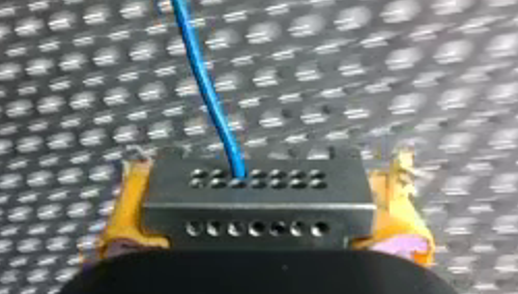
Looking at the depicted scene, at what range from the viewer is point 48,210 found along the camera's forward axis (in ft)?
1.149

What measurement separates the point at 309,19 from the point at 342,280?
0.203 metres

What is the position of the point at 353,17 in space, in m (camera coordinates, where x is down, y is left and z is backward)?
(-0.056, -0.040, -0.267)

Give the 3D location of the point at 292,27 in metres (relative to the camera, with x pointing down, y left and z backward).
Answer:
(-0.053, -0.015, -0.275)

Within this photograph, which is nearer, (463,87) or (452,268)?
(463,87)

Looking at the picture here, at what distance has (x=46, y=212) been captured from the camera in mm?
351

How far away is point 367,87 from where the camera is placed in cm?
27.5

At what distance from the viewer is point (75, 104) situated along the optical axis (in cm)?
32.0

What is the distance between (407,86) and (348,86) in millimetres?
25

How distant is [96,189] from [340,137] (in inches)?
5.44

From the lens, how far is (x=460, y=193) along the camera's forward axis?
281 millimetres

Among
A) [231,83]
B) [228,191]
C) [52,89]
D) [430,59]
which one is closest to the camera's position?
[228,191]

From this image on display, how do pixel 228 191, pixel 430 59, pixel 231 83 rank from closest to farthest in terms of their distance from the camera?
pixel 228 191, pixel 430 59, pixel 231 83

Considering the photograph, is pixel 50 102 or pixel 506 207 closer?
pixel 506 207

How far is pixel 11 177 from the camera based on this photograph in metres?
0.350

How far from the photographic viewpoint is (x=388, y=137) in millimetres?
281

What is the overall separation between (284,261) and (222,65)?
8.35 inches

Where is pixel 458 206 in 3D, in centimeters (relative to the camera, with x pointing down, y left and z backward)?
(2.7, -9.1, -28.3)

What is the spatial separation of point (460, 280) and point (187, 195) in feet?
0.717

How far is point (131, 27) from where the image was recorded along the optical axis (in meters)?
0.297

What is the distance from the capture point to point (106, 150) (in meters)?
0.325

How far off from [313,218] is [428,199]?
0.619ft

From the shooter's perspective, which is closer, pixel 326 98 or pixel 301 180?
pixel 301 180
